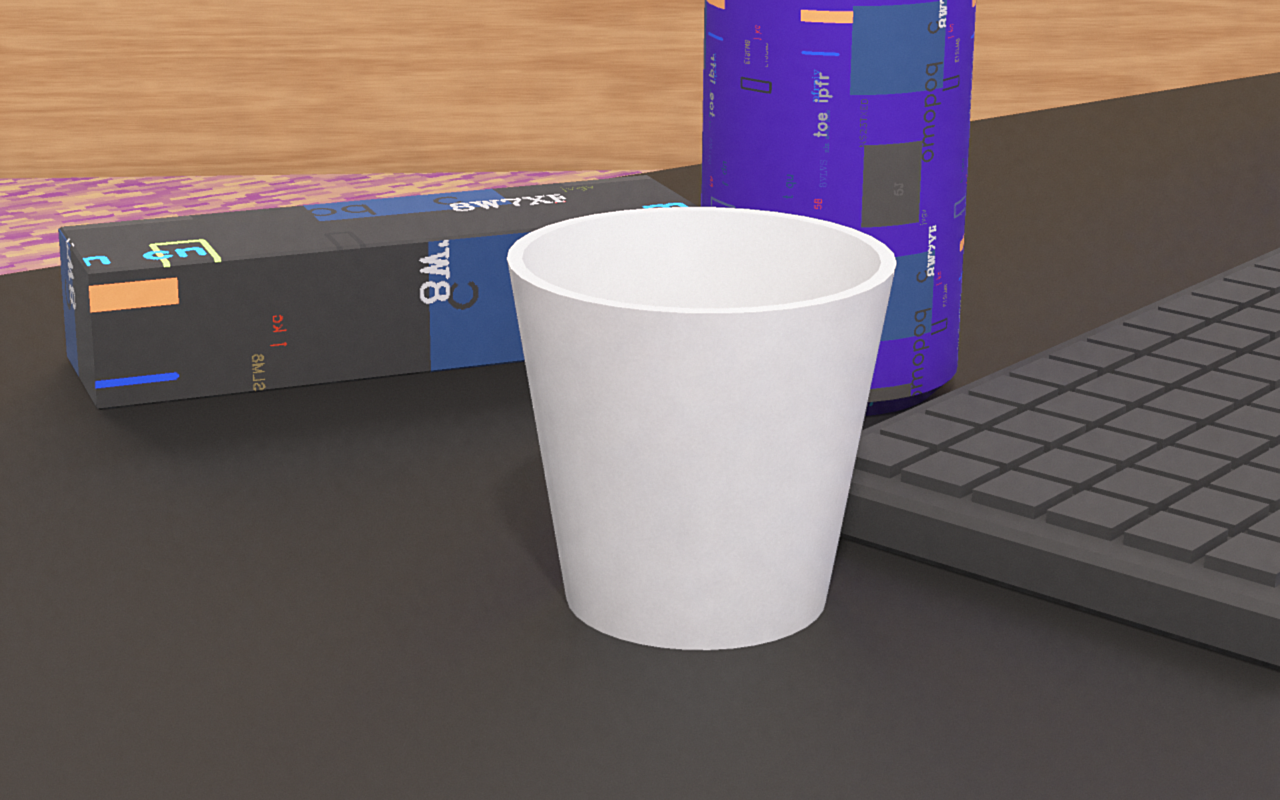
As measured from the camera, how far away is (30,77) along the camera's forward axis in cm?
335.0

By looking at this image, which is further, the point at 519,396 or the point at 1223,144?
the point at 1223,144

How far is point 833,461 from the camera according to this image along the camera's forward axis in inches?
19.94

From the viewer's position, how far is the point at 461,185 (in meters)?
3.375

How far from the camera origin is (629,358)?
484mm

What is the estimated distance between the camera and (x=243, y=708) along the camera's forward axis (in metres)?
0.485

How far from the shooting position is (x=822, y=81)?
614 millimetres

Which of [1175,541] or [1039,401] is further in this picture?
[1039,401]

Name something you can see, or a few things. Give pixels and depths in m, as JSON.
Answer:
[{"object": "box", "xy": [310, 289], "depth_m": 0.660}]

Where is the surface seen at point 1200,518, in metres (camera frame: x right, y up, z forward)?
(0.121, -0.026, 0.539)

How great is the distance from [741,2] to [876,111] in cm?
4.3

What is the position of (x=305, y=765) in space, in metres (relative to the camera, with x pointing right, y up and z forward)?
(-0.062, -0.068, 0.463)

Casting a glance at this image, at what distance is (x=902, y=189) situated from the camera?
62.6 centimetres

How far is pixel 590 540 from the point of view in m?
0.511

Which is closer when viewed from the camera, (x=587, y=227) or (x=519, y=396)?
(x=587, y=227)

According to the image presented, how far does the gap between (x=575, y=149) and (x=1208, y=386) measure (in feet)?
9.374

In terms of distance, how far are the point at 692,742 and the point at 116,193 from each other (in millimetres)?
2953

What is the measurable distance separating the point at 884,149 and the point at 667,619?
0.164 meters
